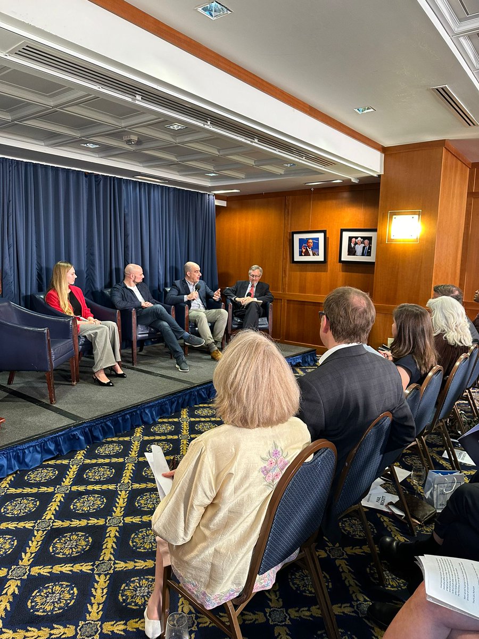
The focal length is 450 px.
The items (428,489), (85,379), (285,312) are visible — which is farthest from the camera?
(285,312)

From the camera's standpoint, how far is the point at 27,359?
3898 millimetres

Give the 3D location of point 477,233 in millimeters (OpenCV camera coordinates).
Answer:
(3550, -1284, 6766)

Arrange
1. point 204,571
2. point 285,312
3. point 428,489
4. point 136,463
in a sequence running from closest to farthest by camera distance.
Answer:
point 204,571
point 428,489
point 136,463
point 285,312

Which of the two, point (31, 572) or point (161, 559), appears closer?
point (161, 559)

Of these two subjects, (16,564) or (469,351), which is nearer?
(16,564)

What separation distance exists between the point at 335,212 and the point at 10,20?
17.9ft

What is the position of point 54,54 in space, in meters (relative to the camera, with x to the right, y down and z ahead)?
(-1.04, -1.49, 2.55)

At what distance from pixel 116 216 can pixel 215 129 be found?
118 inches

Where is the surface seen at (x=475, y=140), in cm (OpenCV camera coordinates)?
(280, -213, 539)

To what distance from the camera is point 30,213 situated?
5.47m

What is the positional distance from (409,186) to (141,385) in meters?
4.00

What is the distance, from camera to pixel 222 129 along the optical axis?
4.00m

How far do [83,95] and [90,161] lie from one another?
7.11 feet

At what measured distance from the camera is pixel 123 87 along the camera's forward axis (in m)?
3.01

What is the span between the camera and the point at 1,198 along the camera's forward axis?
17.0 feet

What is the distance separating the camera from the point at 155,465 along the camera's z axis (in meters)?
1.77

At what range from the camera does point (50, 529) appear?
2422mm

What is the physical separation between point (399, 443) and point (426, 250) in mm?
4038

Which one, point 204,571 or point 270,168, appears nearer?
point 204,571

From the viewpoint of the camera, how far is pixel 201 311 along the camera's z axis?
6.30 m

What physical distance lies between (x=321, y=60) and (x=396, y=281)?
316 centimetres

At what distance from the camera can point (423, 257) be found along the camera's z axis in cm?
557
